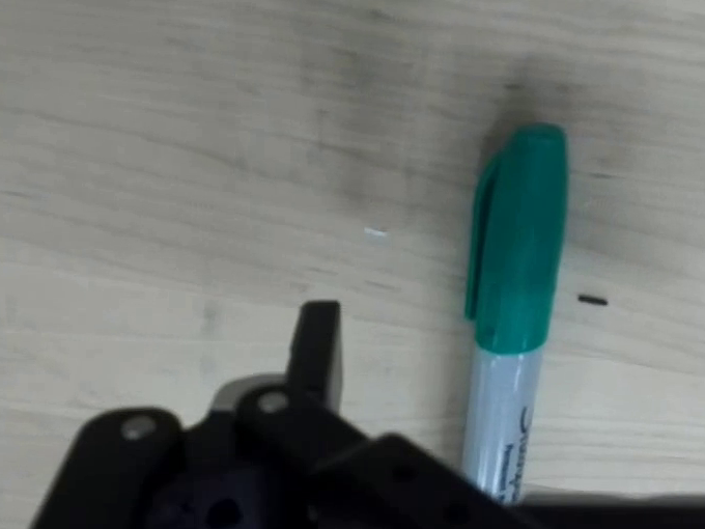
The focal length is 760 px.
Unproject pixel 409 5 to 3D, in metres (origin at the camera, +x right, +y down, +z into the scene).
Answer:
(0.012, -0.056, 0.164)

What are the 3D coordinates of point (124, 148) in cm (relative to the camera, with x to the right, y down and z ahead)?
(-5.2, -2.7, 17.7)

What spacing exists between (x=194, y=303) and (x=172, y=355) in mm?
16

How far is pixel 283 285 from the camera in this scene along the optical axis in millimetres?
191

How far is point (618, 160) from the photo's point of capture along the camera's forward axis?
17.6 cm

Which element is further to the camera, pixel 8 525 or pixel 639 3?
pixel 8 525

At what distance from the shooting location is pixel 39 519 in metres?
0.093

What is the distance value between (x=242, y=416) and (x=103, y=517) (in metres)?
0.026

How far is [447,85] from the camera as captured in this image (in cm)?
17.0

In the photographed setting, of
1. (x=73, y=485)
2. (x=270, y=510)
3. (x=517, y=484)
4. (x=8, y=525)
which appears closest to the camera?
(x=73, y=485)

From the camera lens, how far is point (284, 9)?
0.540 feet

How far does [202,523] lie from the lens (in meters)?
0.115

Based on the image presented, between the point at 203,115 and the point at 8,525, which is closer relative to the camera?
the point at 203,115

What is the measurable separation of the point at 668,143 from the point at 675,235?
24 mm

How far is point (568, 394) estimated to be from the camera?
0.203m

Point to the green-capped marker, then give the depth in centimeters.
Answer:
(516, 266), 16.7 centimeters

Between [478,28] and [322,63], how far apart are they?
0.116 feet

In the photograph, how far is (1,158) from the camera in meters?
0.179
